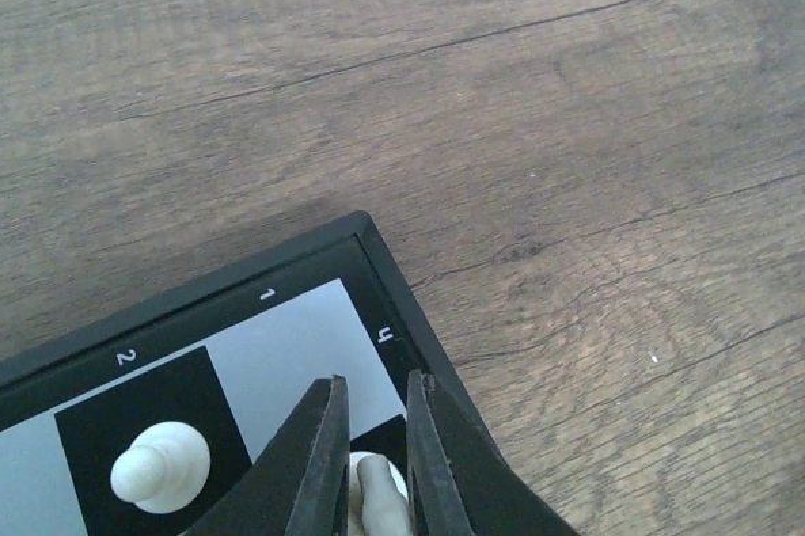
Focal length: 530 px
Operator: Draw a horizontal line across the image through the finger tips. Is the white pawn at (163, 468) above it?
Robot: no
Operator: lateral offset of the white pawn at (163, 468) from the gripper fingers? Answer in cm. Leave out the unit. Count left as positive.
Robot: 3.5
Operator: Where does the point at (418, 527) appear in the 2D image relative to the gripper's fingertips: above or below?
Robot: below
